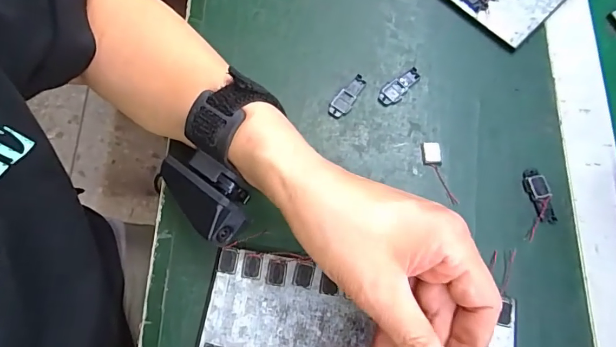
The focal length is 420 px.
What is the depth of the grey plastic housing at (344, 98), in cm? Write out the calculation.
Opposite edges: (362, 76), (332, 116)
Actual size ≈ 3.9 cm
Size in pixels = sqrt((362 - 332)^2 + (116 - 76)^2) = 50 px
Distance = focal length * actual size / size in pixels = 420 * 3.9 / 50 = 32.8 cm
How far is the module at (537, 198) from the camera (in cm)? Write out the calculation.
Opposite edges: (527, 169), (554, 223)
Actual size ≈ 4.4 cm
Size in pixels = sqrt((554 - 527)^2 + (223 - 169)^2) = 60 px
Distance = focal length * actual size / size in pixels = 420 * 4.4 / 60 = 30.8 cm
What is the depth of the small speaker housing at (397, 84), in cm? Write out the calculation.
Opposite edges: (379, 101), (419, 75)
Actual size ≈ 3.8 cm
Size in pixels = sqrt((419 - 379)^2 + (101 - 75)^2) = 48 px
Distance = focal length * actual size / size in pixels = 420 * 3.8 / 48 = 33.2 cm
